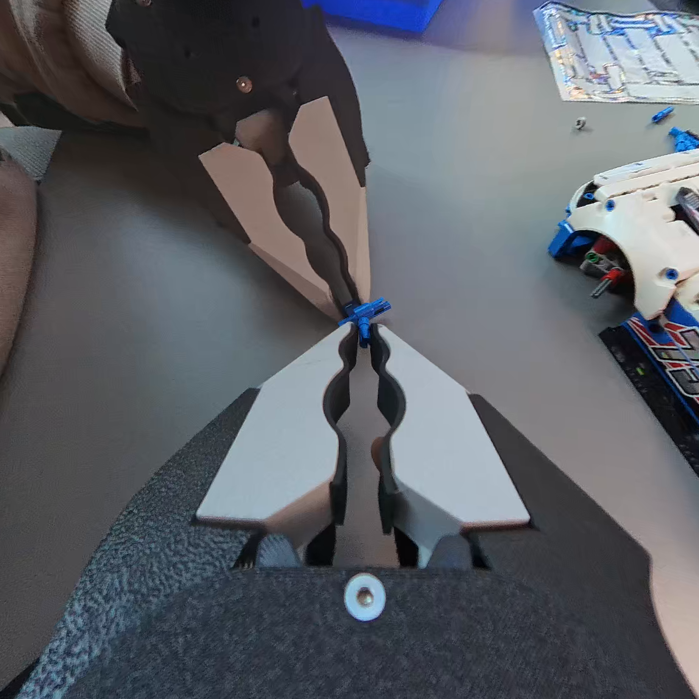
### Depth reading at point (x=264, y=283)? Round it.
21cm

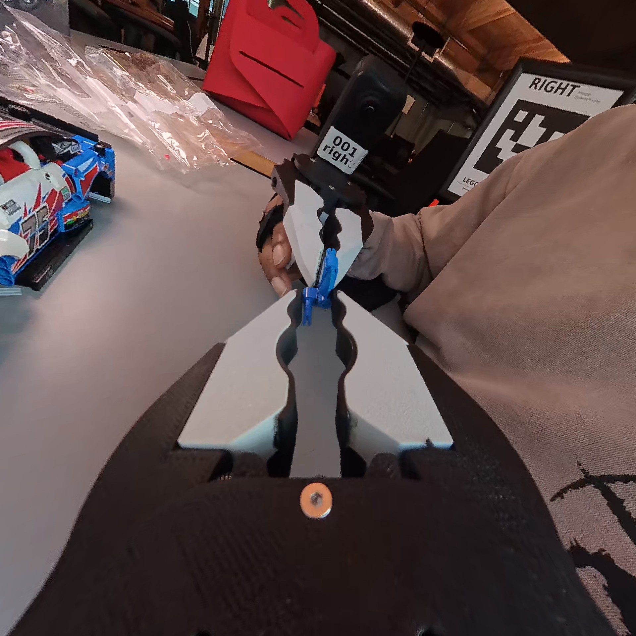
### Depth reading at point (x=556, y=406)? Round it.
19cm

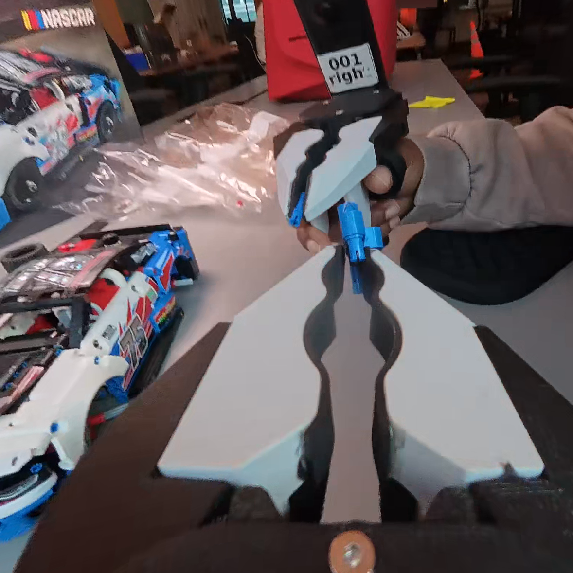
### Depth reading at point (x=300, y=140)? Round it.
26cm

